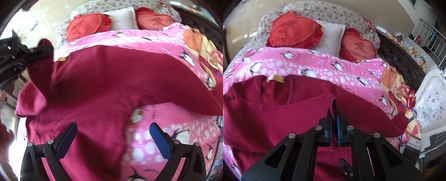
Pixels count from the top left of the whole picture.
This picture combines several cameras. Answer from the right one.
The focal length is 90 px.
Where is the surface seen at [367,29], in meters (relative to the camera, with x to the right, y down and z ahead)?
(0.383, -0.691, 0.723)

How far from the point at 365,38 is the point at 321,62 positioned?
727 millimetres

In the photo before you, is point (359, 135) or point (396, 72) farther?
point (396, 72)

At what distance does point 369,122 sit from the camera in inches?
8.24

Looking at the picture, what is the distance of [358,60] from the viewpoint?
0.703 meters

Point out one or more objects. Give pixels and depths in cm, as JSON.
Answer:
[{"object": "sleeve", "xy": [281, 111], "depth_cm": 13.7}, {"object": "white pillow", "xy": [330, 39], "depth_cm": 55.8}]

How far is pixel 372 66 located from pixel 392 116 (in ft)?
1.053

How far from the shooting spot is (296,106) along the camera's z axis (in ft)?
0.473

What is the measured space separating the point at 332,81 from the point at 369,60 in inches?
15.42

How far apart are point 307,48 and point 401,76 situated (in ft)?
2.402

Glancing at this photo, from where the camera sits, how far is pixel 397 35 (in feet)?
3.227

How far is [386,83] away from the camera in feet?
1.376

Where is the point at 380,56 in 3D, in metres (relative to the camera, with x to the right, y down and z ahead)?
(0.681, -0.498, 1.043)

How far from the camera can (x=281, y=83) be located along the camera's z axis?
0.633 ft

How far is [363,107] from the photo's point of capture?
0.228 metres

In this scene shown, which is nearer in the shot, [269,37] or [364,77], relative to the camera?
[364,77]

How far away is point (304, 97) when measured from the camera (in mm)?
201

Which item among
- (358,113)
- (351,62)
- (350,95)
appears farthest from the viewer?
(351,62)
